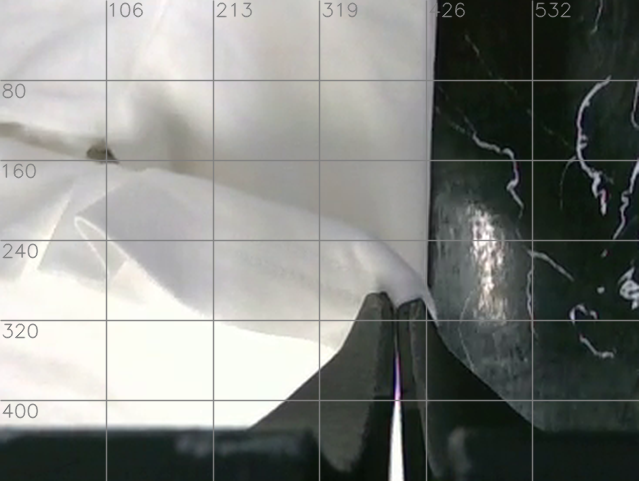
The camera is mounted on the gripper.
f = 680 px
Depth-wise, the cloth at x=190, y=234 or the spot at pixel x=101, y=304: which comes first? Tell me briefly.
The cloth at x=190, y=234, it seems.
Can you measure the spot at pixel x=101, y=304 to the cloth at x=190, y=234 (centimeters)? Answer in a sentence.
They're about 5.5 centimetres apart.
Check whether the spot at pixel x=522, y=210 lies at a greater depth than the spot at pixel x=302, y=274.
yes
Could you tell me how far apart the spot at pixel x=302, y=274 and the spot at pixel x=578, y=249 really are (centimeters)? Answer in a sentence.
They're about 9.0 centimetres apart.
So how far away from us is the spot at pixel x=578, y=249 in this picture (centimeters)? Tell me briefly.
About 20.2 centimetres from the camera.
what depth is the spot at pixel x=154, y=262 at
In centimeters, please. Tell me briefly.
Depth: 19.0 centimetres.
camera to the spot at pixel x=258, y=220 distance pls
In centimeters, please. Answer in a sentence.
It's roughly 17.7 centimetres from the lens.
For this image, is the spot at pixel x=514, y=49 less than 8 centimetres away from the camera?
no
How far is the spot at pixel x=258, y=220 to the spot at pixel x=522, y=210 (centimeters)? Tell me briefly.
Around 8.0 centimetres, point to point.
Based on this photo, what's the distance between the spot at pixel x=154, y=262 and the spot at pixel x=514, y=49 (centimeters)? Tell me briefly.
Roughly 11.4 centimetres.
